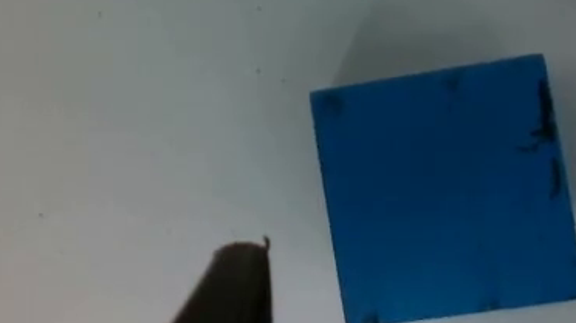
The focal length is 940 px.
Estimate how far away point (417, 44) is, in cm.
24.4
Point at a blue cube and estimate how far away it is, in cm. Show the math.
Position in the image: (443, 170)
Endpoints: (426, 72), (467, 313)
Apparent size = √((467 − 426)² + (313 − 72)²) = 244 px
True size ≈ 4.9 cm
Distance = focal length × true size / apparent size = 940 × 4.9 / 244 = 18.9 cm
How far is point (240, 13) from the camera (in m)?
0.249
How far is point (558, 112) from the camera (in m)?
0.239
